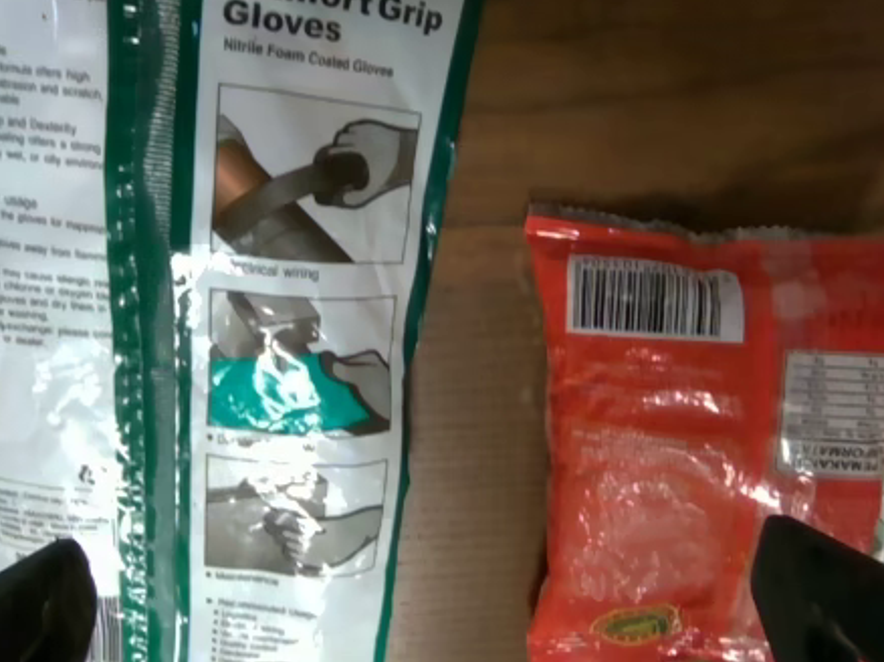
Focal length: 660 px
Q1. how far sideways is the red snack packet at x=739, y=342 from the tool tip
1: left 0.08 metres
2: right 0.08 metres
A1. 2

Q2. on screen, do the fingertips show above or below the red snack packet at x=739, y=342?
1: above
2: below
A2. 2

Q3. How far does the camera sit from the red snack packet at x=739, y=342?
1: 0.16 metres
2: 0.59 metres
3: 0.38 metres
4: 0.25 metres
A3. 1

